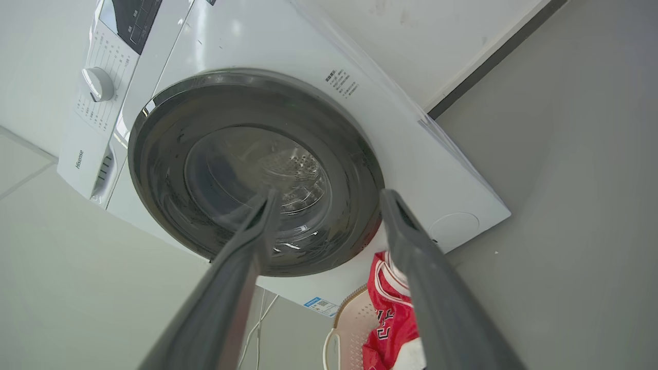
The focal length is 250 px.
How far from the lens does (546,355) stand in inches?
15.65

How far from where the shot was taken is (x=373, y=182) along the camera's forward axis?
0.44 meters

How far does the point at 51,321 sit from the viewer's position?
0.86 m

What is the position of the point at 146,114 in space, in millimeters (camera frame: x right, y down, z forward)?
(-281, -105, 393)

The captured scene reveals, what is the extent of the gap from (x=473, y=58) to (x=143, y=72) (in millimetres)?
999

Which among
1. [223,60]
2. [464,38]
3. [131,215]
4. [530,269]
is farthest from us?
[464,38]

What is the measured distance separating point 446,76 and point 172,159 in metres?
0.94

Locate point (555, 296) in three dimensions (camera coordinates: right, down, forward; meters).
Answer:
(0.407, 0.206, 0.433)

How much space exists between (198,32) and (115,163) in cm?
32.6

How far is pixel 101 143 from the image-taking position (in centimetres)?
47.3

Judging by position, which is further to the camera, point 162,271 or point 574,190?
point 162,271

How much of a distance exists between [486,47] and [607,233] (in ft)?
2.40

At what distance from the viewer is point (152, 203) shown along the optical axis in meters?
0.52

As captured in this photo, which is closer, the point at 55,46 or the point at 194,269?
the point at 55,46

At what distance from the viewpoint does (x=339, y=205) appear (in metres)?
0.51

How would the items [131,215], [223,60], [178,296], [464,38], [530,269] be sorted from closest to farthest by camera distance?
[223,60], [530,269], [131,215], [464,38], [178,296]

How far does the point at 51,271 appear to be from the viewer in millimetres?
949

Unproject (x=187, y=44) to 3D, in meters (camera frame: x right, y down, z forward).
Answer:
(-0.205, -0.202, 0.370)

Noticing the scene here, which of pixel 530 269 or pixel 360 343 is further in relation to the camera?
pixel 360 343

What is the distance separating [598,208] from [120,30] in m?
0.86

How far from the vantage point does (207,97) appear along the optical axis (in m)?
0.37

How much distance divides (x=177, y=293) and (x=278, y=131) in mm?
1197

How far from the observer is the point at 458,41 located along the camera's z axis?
2.865 ft
